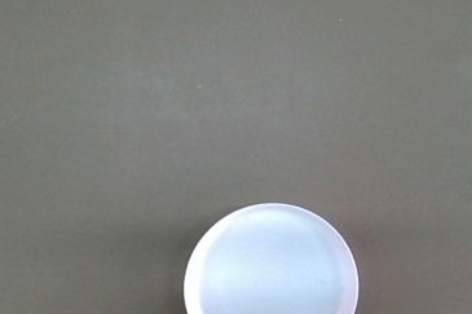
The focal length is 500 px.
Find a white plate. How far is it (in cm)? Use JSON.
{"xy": [272, 286], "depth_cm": 54.6}
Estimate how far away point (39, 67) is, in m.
0.51
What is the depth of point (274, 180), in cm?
53.5
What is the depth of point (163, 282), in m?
0.54
